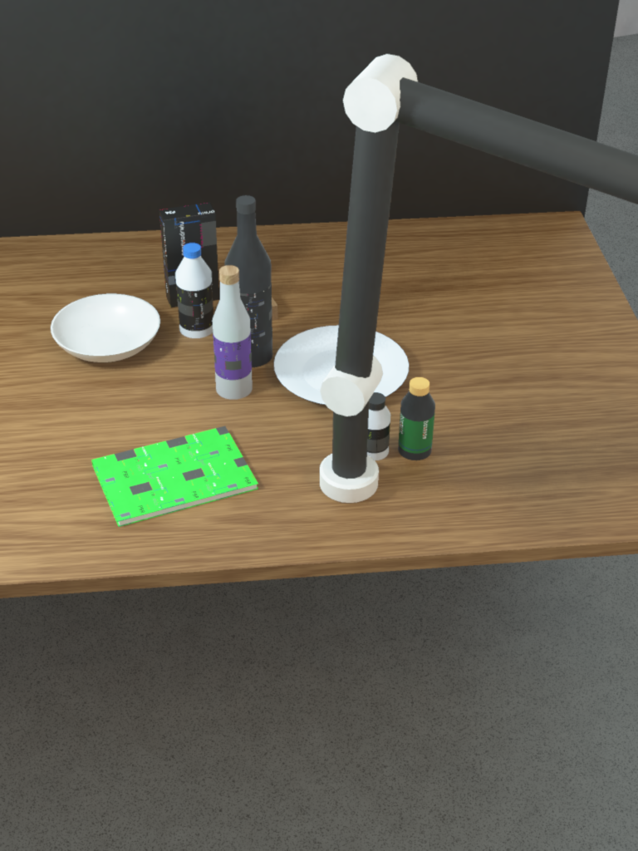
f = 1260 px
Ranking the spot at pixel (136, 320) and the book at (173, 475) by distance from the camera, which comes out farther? the spot at pixel (136, 320)
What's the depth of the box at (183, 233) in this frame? 2.20 m
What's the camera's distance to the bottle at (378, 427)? 1.92 m
